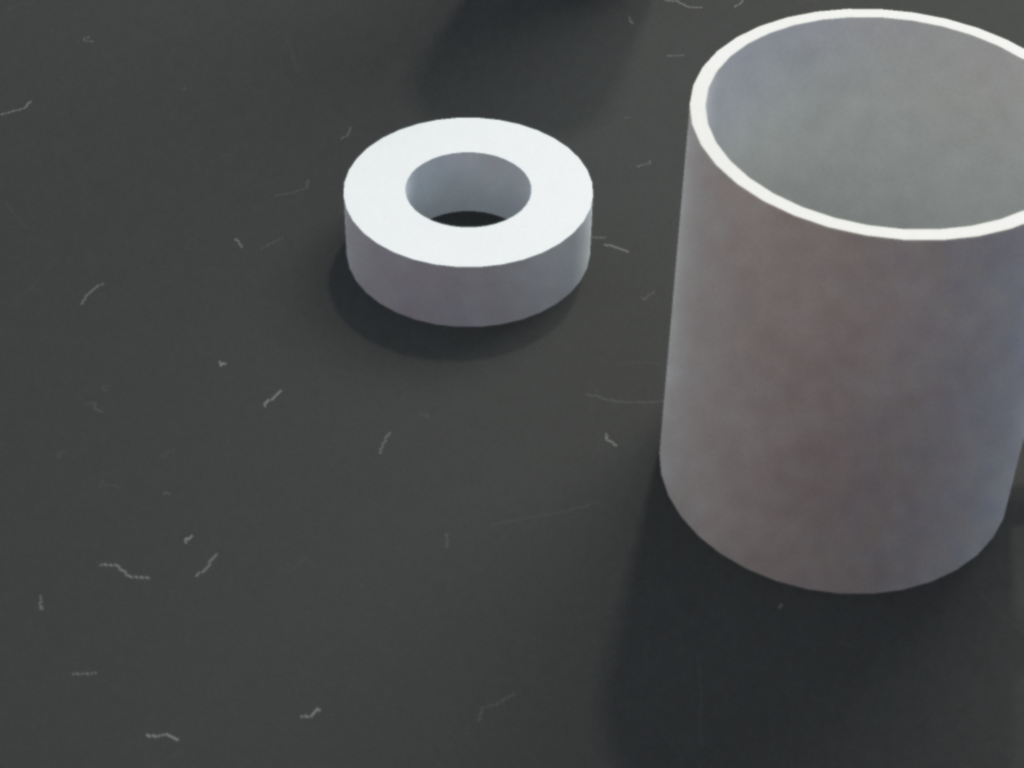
Operator: How far from the camera would you say point <793, 470> is?
Robot: approximately 415 mm
Operator: camera to point <831, 453> distance pls
Robot: approximately 409 mm
Operator: What's the distance to point <746, 349> from the camera position?
Robot: approximately 404 mm
Operator: From where the camera sits, does point <112, 526> lie nearer than point <889, 232>? Reply YES or NO.
Robot: NO
Operator: For this photo, is point <749, 117> or point <291, 262> closer to the camera?
Robot: point <749, 117>
Operator: How far is point <793, 470> away from point <746, 349>?
Robot: approximately 29 mm
